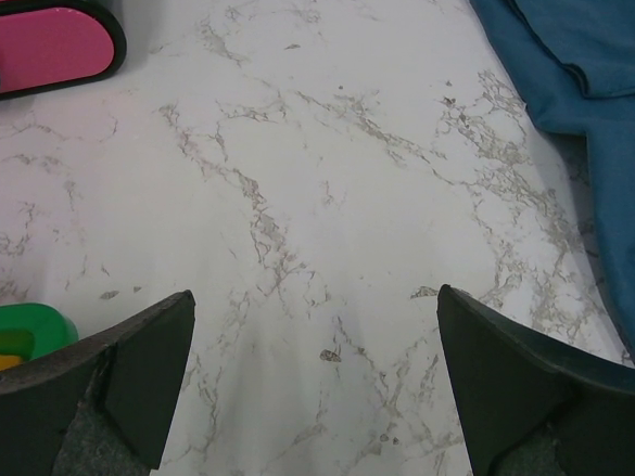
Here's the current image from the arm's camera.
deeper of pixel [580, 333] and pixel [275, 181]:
pixel [275, 181]
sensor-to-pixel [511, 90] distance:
12 in
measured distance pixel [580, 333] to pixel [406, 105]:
7 in
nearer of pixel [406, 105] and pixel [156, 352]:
pixel [156, 352]
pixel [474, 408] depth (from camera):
5 in
